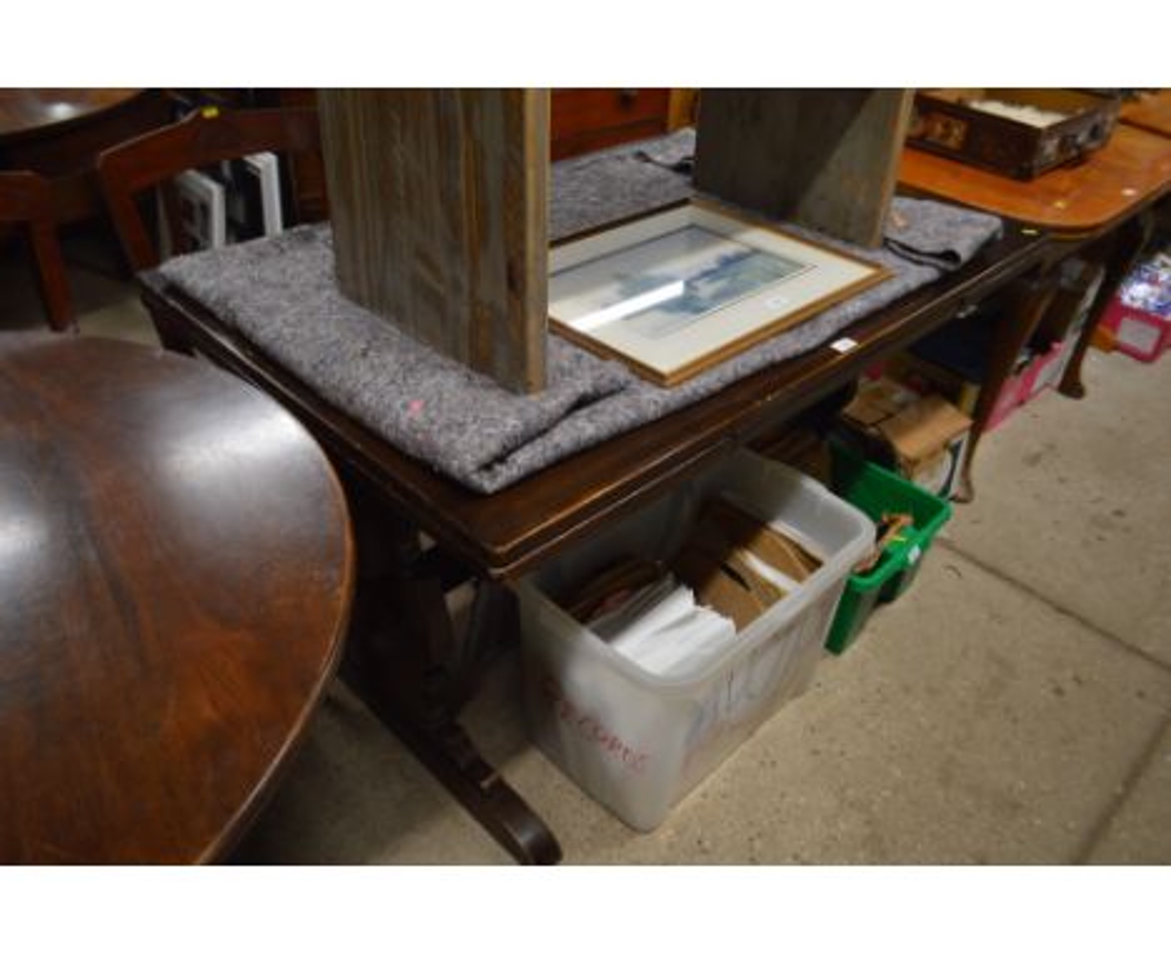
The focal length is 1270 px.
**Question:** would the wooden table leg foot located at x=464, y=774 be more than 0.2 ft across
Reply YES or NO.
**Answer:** YES

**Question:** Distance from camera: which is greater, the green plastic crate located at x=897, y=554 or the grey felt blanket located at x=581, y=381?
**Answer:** the green plastic crate

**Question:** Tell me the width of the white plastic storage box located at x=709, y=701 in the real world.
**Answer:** about 1.3 ft

